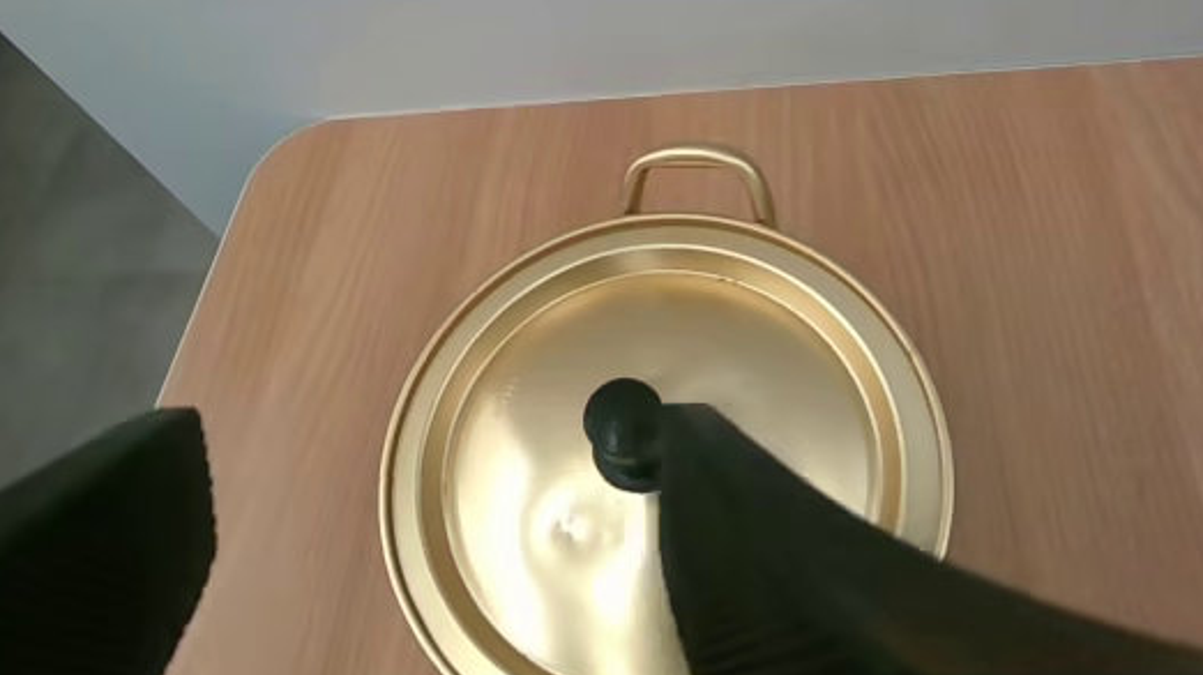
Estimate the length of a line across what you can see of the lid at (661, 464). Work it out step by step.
Real span ≈ 16.9 cm
Opposite edges: (439, 665), (860, 286)
Span in the image = √((860 - 439)² + (665 - 286)²) = 566 px
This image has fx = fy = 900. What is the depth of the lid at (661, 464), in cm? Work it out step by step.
Depth = focal length · real span / span in the image = 900 · 16.9 / 566 = 26.9 cm
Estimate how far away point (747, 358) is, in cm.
28.1
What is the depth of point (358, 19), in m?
0.44
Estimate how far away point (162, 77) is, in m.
0.50
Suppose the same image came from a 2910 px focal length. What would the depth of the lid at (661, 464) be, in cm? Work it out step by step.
Depth = focal length · real span / span in the image = 2910 · 16.9 / 566 = 86.9 cm
